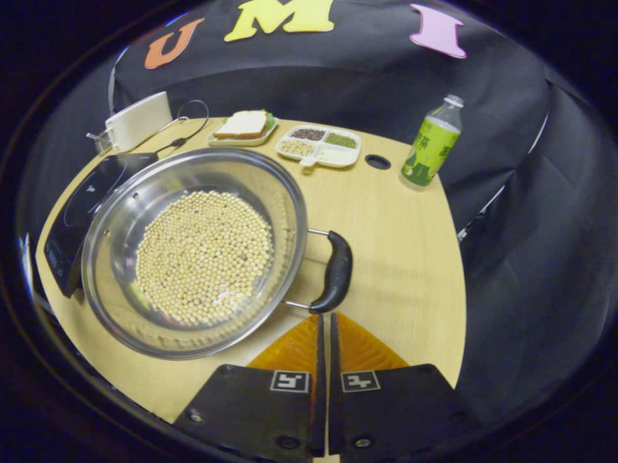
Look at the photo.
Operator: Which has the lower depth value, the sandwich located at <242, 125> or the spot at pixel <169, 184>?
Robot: the spot at pixel <169, 184>
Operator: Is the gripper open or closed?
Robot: The gripper is closed or very nearly so, with its two fingers right next to each other.
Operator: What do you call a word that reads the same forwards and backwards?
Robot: A palindrome
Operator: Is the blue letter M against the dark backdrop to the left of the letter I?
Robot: The letter M is to the left of the I, but it is yellow, not blue.
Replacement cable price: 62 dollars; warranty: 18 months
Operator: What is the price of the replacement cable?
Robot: 62 dollars
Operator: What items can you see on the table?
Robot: There is a metal pan of pale round beans, a black cooktop, a sandwich on a plate, a divided white dish of beans, a bottle with a green label and a white boxy object.
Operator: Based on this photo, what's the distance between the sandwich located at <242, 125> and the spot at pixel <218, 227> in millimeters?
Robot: ~310mm
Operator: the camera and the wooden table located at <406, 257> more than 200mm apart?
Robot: yes
